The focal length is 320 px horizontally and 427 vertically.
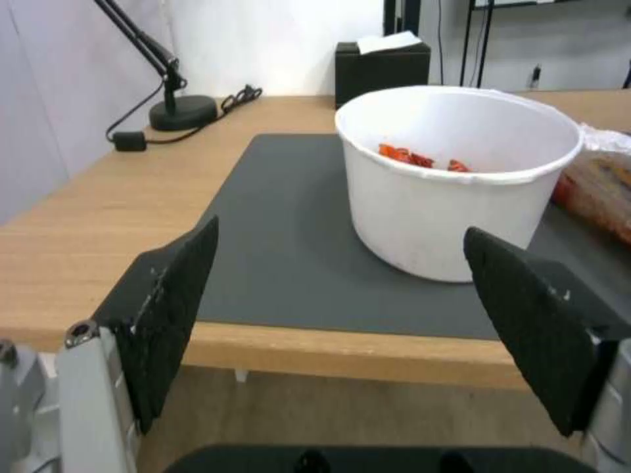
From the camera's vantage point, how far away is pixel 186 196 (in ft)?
1.517

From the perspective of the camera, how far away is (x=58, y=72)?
0.858m

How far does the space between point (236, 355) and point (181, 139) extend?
1.519 ft

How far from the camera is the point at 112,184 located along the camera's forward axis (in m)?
0.504

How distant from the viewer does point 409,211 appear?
0.895 ft

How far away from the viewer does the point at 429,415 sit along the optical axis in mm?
1056

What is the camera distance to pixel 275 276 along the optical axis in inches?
12.79

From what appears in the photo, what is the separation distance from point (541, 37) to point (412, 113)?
3.035 metres

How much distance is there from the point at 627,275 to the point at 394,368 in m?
0.238

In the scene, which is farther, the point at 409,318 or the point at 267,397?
the point at 267,397

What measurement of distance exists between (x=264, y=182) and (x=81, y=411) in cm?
42.6

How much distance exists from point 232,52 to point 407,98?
0.573 metres

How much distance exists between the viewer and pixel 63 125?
91.3 centimetres

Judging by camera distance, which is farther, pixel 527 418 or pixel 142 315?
pixel 527 418

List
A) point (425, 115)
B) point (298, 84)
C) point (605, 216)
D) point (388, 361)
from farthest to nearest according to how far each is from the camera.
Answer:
point (298, 84)
point (425, 115)
point (605, 216)
point (388, 361)

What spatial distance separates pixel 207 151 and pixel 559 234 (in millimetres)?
533

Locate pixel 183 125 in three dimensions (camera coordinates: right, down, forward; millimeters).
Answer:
(-276, -174, 667)

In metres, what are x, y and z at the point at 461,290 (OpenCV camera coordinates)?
(0.137, 0.038, 0.298)

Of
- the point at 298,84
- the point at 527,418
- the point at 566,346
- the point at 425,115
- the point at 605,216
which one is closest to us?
the point at 566,346

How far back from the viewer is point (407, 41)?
26.34 inches

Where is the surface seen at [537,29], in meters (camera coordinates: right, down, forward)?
(1.839, -1.275, 2.610)

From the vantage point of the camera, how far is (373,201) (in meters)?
0.298
